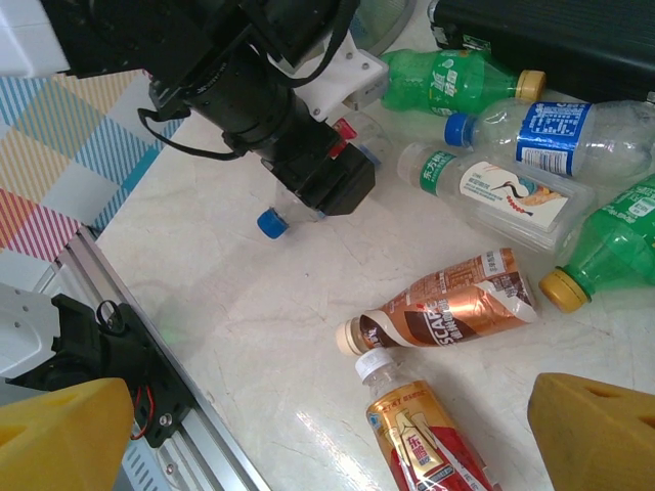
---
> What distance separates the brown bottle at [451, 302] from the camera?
29.5 cm
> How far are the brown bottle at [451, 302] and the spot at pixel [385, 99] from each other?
23.8 cm
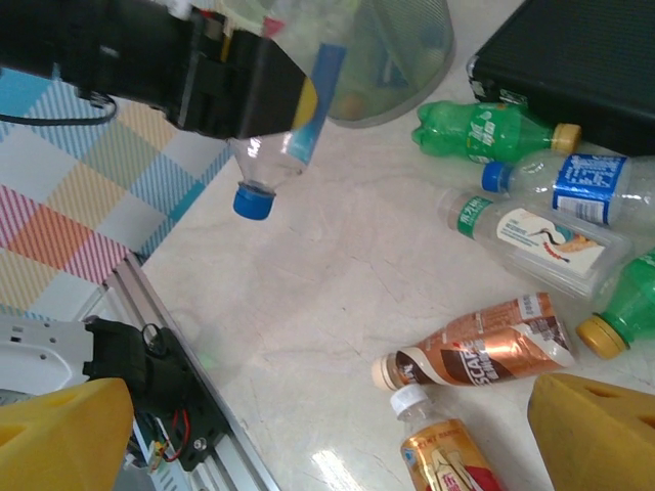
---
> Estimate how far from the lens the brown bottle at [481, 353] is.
30.4 cm
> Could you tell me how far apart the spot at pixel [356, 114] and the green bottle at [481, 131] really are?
19.5 cm
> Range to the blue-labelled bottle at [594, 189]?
31.6 cm
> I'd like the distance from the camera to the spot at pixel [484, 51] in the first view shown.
37.2 cm
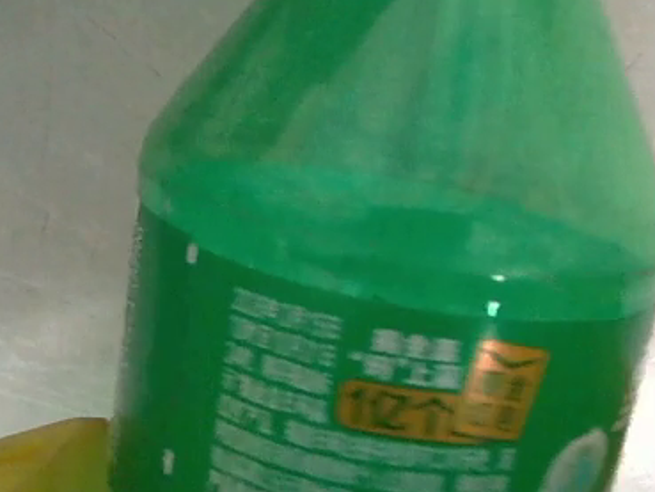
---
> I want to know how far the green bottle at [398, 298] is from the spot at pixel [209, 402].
2.1 cm
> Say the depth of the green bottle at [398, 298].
6.4 cm
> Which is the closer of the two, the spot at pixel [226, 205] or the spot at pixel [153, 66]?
the spot at pixel [226, 205]
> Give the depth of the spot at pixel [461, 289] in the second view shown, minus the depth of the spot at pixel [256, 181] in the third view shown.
32.6 cm
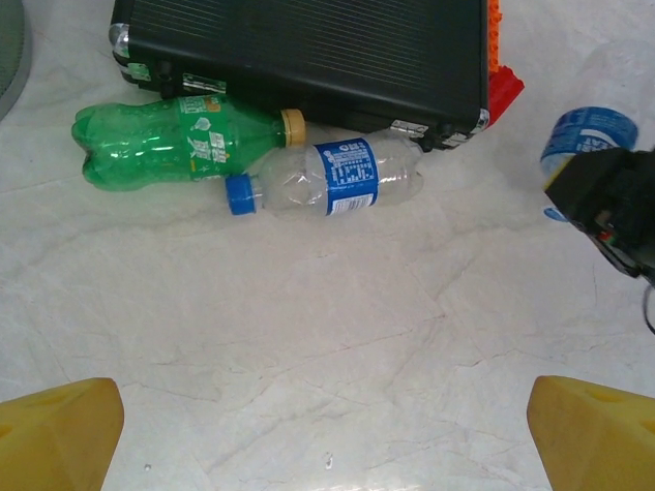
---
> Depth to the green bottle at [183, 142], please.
27.3 cm
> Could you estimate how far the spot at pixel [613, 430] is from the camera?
6.9 cm
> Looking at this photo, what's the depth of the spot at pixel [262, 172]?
30.4 cm
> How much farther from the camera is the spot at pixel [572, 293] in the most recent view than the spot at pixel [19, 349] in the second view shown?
7.5 cm
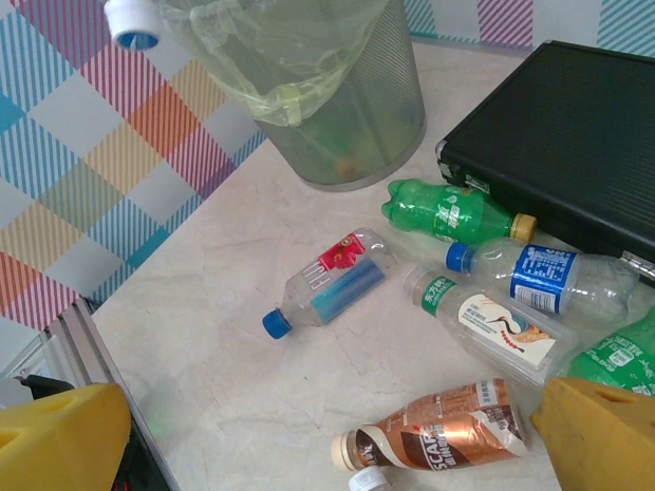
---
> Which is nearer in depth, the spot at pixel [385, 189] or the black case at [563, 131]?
the black case at [563, 131]
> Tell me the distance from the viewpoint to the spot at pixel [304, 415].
42.9 cm
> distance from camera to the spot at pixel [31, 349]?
67.1 cm
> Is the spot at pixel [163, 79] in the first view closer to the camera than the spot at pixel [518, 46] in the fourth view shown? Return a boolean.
true
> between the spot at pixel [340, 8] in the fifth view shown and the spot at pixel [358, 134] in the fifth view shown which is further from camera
the spot at pixel [358, 134] in the fifth view shown
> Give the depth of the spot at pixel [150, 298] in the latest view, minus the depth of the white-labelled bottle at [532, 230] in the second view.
30.5 cm
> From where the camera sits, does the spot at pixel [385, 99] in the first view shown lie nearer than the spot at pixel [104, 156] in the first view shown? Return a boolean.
true
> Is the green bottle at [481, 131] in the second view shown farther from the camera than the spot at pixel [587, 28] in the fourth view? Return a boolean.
false
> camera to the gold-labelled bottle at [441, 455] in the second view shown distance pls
28.6 cm
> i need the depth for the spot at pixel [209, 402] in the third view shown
7.0 cm
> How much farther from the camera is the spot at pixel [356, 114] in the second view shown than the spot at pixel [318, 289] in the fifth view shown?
9.3 cm
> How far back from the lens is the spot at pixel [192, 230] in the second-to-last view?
32.2 cm
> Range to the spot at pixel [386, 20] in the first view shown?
46.5 cm
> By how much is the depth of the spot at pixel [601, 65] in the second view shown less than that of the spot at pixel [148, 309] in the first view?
18.1 cm
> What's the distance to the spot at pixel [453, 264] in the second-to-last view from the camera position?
38.5 cm
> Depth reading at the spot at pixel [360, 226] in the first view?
42.2 cm
